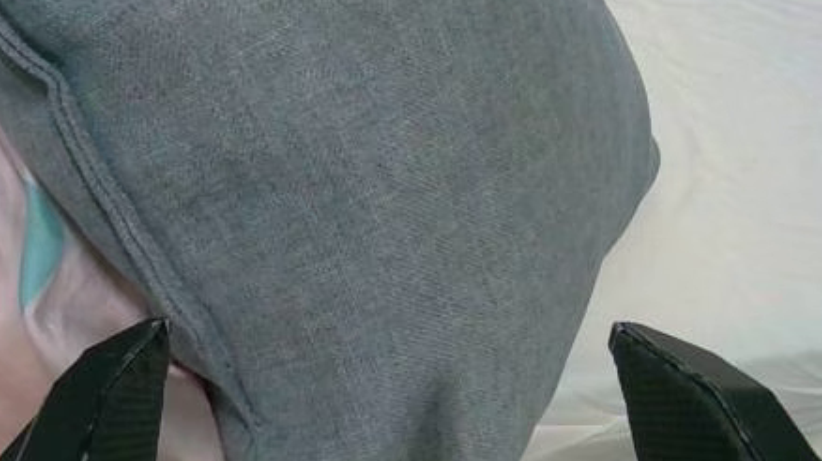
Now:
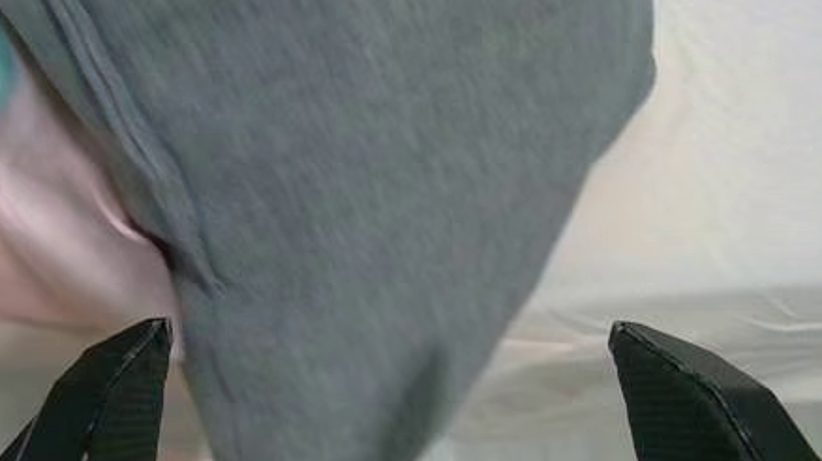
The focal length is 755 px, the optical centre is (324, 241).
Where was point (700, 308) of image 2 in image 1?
hidden
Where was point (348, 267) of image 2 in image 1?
[372, 402]
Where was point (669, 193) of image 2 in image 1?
[685, 270]
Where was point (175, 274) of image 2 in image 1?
[216, 408]
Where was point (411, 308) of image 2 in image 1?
[434, 432]
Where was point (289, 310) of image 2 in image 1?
[322, 444]
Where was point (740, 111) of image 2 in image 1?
[749, 182]
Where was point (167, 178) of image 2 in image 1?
[205, 334]
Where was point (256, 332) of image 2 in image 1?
out of view
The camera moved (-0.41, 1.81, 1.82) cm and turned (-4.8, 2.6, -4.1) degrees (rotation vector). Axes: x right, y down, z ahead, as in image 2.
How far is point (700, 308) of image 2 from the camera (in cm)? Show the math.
In image 1: hidden, so can't triangulate
Depth ≈ 35.3 cm
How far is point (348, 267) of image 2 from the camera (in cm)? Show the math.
In image 1: (372, 402)
Lens distortion: small
Without the rotation = (372, 402) rotated by (4.8, -2.6, 4.1) degrees = (328, 338)
Shift in y = 338 − 267 = 71 px
Pixels from centre = 338 − 241 = 97 px
Depth = (focal length × move down − pixels from centre × move ahead) / shift = (755 × 1.81 − 97 × 1.82) / 71 = (1366.55 − 176.54) / 71 = 1190.01 / 71 = 16.8 cm
